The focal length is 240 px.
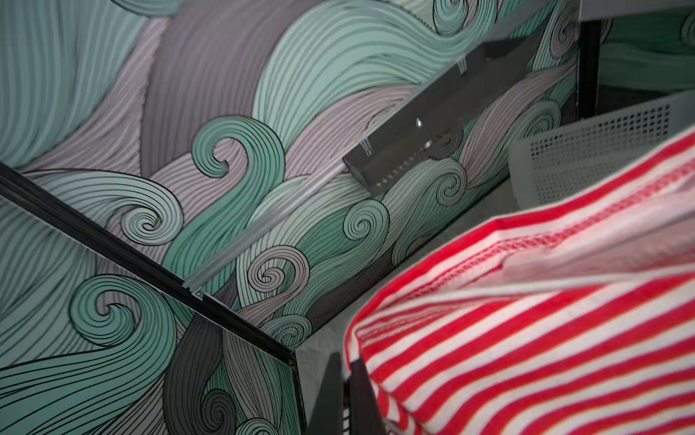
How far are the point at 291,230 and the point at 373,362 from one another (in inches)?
22.29

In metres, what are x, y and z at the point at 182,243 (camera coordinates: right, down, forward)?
(-0.382, 0.046, 0.578)

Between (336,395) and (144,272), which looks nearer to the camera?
(336,395)

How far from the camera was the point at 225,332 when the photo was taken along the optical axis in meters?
0.621

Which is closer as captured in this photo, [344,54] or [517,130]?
[344,54]

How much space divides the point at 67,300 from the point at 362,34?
0.685m

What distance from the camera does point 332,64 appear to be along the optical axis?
520 millimetres

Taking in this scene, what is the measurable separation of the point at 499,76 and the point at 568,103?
0.510 meters

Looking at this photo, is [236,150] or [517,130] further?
[517,130]

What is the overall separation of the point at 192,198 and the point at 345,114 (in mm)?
390

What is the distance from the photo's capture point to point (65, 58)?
15.36 inches

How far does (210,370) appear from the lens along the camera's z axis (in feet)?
1.714

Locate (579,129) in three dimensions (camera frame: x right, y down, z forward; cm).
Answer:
(62.5, -22.8, 64.6)

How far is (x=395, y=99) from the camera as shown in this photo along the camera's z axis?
59.3cm

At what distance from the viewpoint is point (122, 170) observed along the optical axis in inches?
19.00

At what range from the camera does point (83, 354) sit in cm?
35.7

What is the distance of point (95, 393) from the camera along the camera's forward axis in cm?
34.4

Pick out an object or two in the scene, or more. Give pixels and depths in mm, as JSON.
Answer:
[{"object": "white perforated basket", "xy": [601, 150], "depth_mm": 647}]
